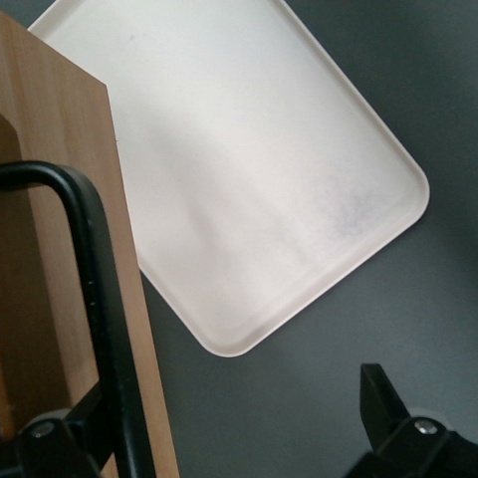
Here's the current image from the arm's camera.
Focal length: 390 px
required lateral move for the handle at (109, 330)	Left
